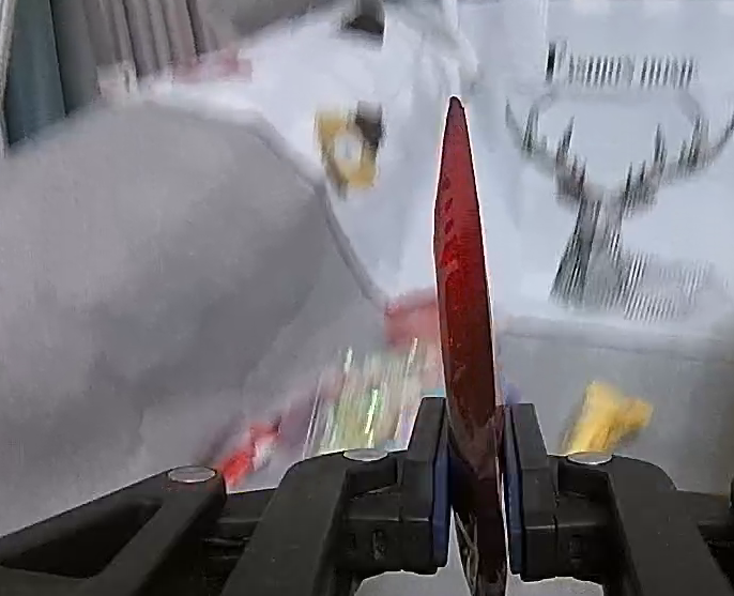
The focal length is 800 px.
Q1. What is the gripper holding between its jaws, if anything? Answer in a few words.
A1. A thin, dark-red object seen edge-on

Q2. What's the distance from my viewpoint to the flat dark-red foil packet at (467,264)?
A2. roughly 12.9 cm

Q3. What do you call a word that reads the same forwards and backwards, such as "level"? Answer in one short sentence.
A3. It is called a palindrome.

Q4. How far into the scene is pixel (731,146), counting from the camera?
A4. roughly 57.2 cm

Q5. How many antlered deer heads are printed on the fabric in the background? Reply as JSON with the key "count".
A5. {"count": 1}

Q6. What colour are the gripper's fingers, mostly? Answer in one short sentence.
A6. The gripper's fingers are mostly black.

